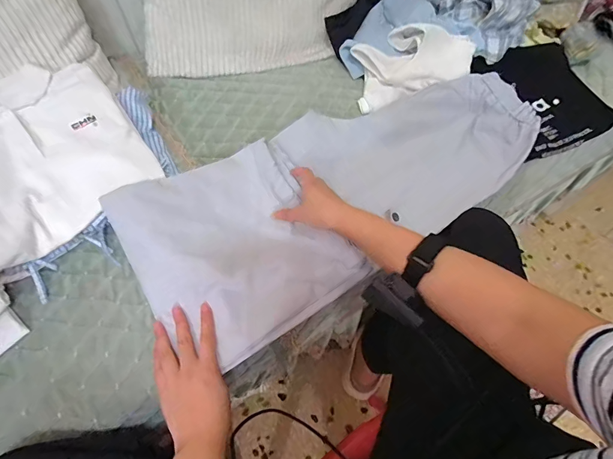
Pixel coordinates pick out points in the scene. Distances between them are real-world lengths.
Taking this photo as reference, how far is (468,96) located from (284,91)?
36.8cm

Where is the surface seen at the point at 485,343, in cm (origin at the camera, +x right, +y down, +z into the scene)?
(17.9, 11.4, 35.0)

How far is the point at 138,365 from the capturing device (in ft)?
1.47

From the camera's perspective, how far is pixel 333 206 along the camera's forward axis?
45.1 cm

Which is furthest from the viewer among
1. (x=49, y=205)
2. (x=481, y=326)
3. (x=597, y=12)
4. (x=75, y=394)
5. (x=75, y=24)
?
(x=597, y=12)

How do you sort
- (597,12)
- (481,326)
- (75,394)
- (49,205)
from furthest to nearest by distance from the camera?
(597,12), (49,205), (75,394), (481,326)

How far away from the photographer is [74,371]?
1.446 ft

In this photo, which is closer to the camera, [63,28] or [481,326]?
[481,326]

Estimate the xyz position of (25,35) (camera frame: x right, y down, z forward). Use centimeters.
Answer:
(-47.9, -33.2, 59.5)

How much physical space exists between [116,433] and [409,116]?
2.192ft

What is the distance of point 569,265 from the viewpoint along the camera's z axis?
3.516ft

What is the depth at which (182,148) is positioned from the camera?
0.65m

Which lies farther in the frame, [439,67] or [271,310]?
[439,67]

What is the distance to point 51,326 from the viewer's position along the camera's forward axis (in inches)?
18.37

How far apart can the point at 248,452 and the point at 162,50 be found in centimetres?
87.6

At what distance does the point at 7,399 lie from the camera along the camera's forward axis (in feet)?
1.39

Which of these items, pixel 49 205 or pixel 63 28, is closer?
pixel 49 205

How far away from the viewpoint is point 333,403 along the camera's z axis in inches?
32.65

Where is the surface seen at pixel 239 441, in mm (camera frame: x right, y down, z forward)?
(-149, 475, 780)

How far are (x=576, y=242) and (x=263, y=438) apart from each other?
43.23 inches

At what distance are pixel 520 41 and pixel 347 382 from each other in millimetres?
882

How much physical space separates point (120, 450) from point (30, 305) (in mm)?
232

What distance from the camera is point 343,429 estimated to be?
0.80 m
